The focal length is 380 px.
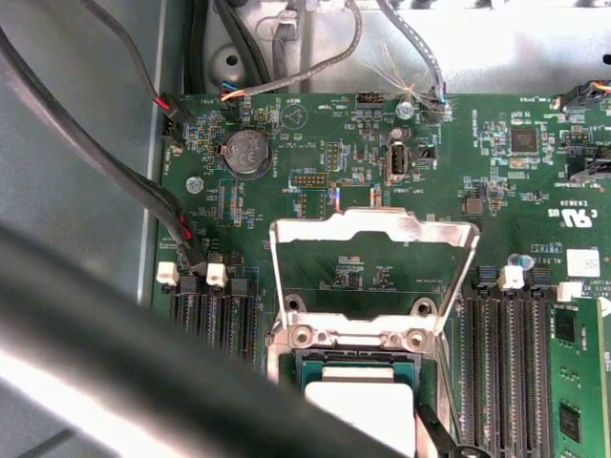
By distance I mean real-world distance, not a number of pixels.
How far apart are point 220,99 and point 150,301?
0.097m

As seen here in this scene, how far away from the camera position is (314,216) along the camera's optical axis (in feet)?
0.549

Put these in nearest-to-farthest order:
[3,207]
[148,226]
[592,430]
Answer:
[3,207] < [592,430] < [148,226]

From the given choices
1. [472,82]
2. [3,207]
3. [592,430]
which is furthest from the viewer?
[472,82]

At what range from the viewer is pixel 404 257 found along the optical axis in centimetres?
16.3

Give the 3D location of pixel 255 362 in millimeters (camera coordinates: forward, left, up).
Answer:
(160, 21, -55)

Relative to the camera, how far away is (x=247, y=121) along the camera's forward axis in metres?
0.174

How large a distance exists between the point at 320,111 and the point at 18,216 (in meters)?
0.122

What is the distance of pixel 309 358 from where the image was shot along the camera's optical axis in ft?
0.507

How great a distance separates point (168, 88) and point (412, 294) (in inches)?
5.78

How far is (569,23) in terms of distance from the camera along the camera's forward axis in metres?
0.186

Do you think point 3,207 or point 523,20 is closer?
point 3,207

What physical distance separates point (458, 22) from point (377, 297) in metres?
0.145

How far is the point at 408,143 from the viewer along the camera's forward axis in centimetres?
16.8

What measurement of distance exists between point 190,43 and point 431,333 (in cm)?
18.2

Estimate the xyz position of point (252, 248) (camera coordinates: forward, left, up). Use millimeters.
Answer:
(167, 24, -7)

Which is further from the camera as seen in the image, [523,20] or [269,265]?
[523,20]

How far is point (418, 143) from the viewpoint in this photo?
0.550ft

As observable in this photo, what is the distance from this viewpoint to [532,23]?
187 mm

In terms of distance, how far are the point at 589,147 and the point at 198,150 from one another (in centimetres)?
17.4

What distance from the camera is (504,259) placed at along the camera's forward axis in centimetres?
16.0

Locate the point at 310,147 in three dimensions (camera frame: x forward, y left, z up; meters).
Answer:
(0.171, -0.002, 0.039)

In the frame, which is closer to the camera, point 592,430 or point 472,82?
point 592,430
